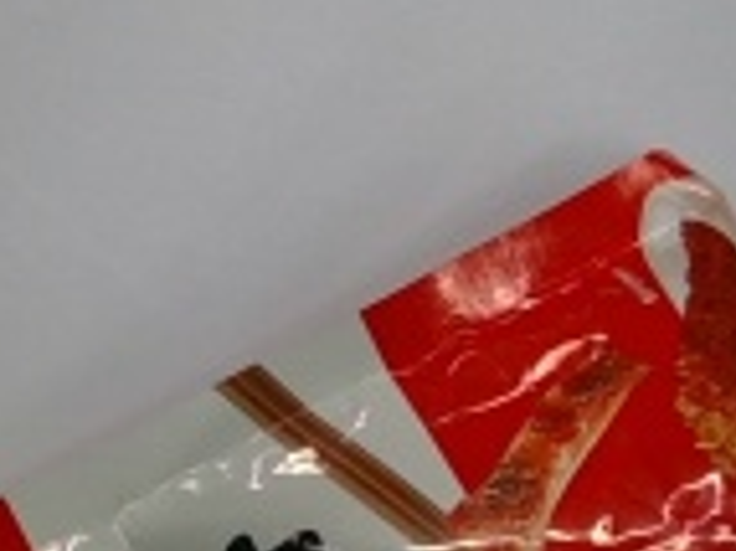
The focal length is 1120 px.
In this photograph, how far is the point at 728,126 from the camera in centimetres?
19.7

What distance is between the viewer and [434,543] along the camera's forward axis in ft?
0.494

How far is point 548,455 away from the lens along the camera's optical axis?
15.3 centimetres

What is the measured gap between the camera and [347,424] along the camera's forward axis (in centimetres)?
15.9

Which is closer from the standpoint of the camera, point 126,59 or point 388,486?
point 388,486

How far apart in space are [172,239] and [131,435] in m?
0.037

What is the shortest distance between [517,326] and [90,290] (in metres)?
0.068

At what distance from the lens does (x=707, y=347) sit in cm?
15.8

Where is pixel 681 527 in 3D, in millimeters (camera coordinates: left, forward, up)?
(-39, 148, -32)

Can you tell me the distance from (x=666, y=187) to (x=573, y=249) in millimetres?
17

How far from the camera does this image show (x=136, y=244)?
7.16 inches

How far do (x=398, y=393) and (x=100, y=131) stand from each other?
2.80 inches

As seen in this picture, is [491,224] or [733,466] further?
[491,224]

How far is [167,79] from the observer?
193 mm

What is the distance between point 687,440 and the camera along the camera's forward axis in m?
0.152

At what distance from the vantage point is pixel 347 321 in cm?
16.6

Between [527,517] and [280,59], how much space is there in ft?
0.298

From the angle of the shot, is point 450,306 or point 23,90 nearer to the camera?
point 450,306

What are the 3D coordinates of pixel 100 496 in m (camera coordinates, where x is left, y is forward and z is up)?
(0.039, 0.157, -0.032)

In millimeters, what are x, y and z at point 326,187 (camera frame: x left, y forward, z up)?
(8, 188, 14)
